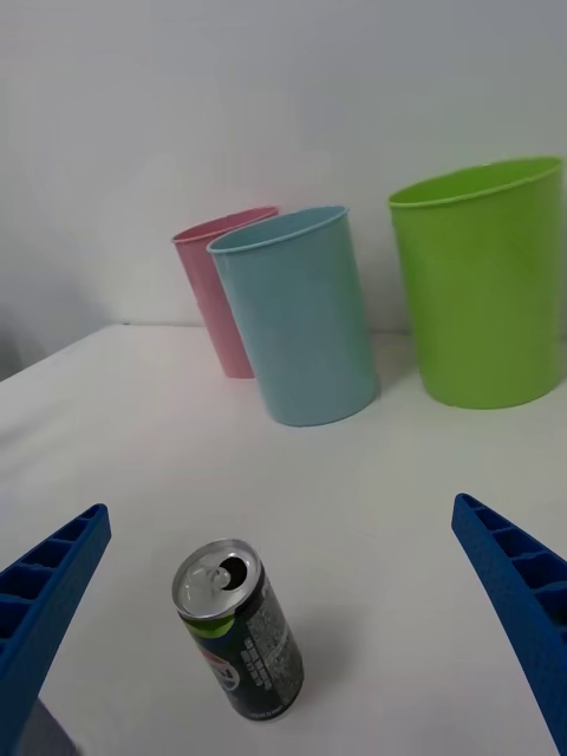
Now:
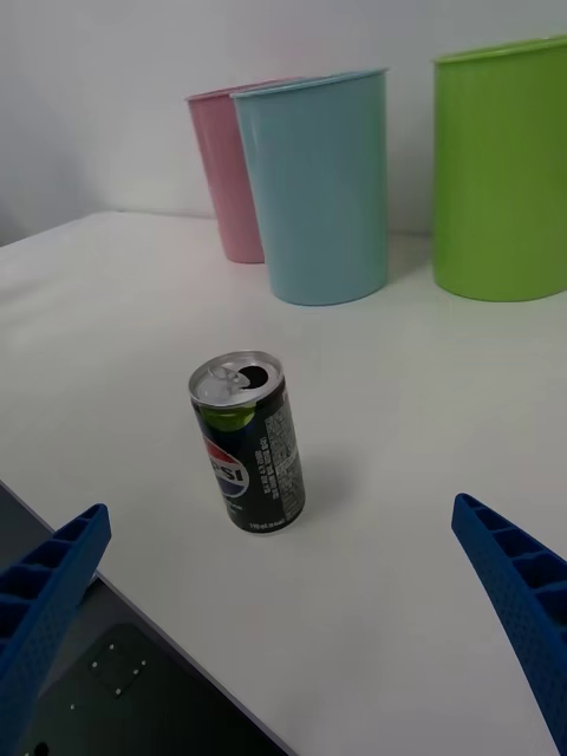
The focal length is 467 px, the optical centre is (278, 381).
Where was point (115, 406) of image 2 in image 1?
[118, 561]
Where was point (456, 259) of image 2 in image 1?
[440, 372]
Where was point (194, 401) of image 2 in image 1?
[177, 609]
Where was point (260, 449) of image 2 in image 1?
[245, 649]
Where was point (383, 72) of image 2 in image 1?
[345, 215]
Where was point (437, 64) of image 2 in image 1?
[393, 208]
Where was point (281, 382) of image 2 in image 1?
[260, 578]
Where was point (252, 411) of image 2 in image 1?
[232, 618]
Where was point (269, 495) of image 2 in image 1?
[262, 687]
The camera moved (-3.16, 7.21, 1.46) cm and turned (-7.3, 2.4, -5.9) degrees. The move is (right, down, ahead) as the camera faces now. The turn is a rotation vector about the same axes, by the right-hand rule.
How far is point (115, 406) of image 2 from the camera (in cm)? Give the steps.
Same point in image 1: (118, 561)
Lens distortion: small
Without the rotation = (118, 561) rotated by (7.3, -2.4, 5.9) degrees = (88, 480)
Parallax in y = 480 - 406 = 74 px
Pixels from centre = 480 - 381 = 99 px
Depth = (focal length * move down - pixels from centre * move ahead) / parallax = (467 * 7.21 - 99 * 1.46) / 74 = (3367.07 - 144.54) / 74 = 3222.53 / 74 = 43.5 cm
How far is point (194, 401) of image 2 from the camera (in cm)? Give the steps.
Same point in image 1: (177, 609)
Lens distortion: small
Without the rotation = (177, 609) rotated by (7.3, -2.4, 5.9) degrees = (143, 529)
Parallax in y = 529 - 401 = 128 px
Pixels from centre = 529 - 381 = 148 px
Depth = (focal length * move down - pixels from centre * move ahead) / parallax = (467 * 7.21 - 148 * 1.46) / 128 = (3367.07 - 216.08) / 128 = 3150.99 / 128 = 24.6 cm
